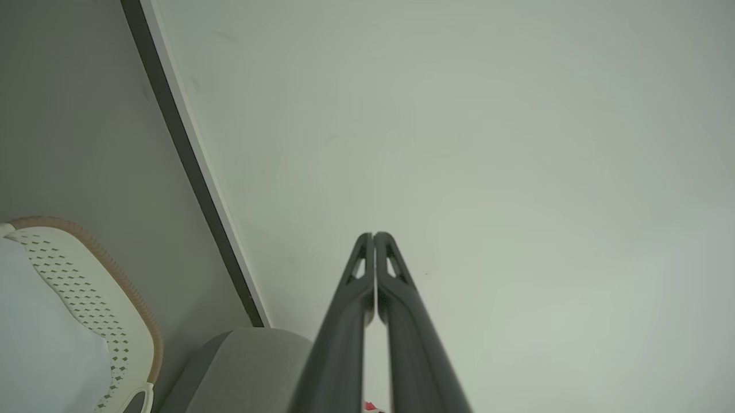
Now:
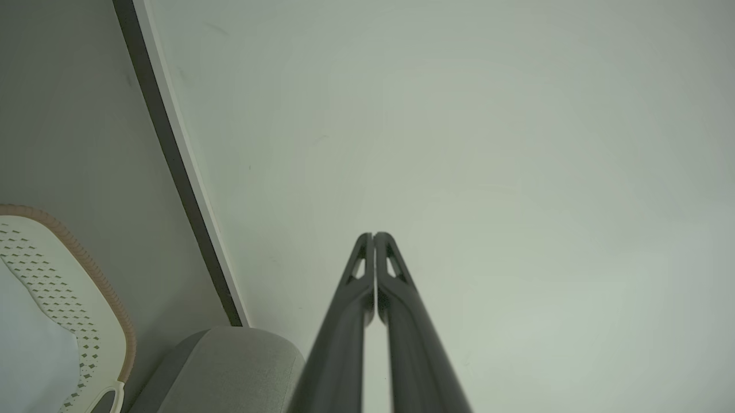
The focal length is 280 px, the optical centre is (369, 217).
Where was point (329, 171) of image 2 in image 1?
[342, 171]
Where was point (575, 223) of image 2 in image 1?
[598, 213]
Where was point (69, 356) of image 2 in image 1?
[100, 359]
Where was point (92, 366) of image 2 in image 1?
[122, 368]
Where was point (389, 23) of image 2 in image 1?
[396, 18]
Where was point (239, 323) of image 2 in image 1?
[260, 324]
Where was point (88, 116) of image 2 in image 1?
[109, 129]
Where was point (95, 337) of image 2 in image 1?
[124, 341]
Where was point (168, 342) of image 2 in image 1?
[194, 343]
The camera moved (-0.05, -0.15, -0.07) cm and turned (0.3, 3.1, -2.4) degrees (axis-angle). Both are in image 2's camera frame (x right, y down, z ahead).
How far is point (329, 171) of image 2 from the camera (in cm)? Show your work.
Match in image 1: (342, 171)
Lens distortion: small
Corrected for the turn = (342, 171) rotated by (-0.3, -3.1, 2.4) degrees = (329, 171)
Parallax in x = 329 - 329 = 0 px, too small to triangulate
Depth by eye ≈ 66.7 cm
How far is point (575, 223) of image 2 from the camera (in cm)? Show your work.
Match in image 1: (598, 213)
Lens distortion: small
Corrected for the turn = (598, 213) rotated by (-0.3, -3.1, 2.4) degrees = (574, 223)
Parallax in x = 574 - 575 = -1 px, too small to triangulate
Depth by eye ≈ 71.2 cm
